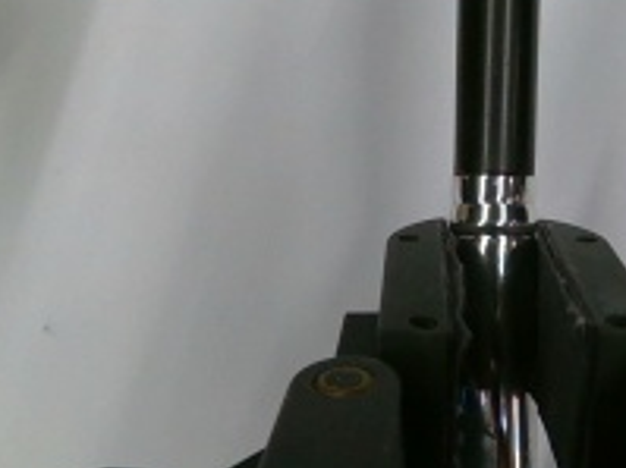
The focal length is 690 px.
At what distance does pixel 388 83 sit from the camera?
0.158 meters

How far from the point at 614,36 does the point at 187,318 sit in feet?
0.390

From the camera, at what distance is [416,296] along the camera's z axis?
8.1cm

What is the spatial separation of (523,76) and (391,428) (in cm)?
4.7

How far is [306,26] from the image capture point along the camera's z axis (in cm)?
16.3

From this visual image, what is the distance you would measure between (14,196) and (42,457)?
0.064 m

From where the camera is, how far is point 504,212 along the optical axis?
8.6 cm

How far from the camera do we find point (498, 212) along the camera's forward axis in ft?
0.283

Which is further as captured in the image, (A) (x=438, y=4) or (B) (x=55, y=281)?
(B) (x=55, y=281)

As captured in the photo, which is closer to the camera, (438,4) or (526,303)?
(526,303)

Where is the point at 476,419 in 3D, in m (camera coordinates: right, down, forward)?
(0.021, 0.024, 0.086)

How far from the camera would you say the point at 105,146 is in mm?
176

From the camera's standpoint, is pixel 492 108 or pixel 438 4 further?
pixel 438 4

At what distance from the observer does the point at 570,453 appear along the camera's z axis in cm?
7.4

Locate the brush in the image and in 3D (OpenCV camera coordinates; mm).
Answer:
[498,105], at (23, -16, 84)

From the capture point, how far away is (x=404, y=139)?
0.516 feet

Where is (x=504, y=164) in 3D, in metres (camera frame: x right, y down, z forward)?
(0.024, -0.009, 0.085)

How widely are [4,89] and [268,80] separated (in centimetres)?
6.5
